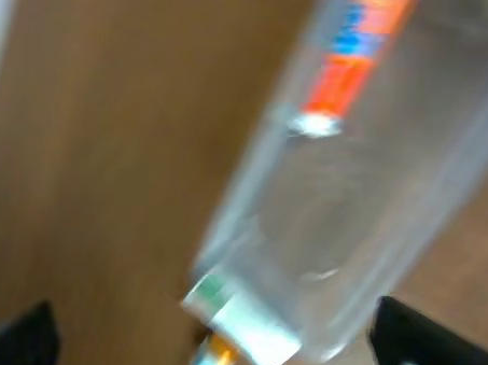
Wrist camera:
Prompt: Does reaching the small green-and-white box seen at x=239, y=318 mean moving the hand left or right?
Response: Looks like right.

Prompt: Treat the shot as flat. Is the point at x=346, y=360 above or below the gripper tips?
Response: The point at x=346, y=360 appears below the gripper tips in the shot.

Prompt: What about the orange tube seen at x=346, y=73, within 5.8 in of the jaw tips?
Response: no

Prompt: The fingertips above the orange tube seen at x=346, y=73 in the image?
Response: No.

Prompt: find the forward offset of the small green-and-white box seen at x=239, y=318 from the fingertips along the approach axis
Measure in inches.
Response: 8 in in the pointing direction.

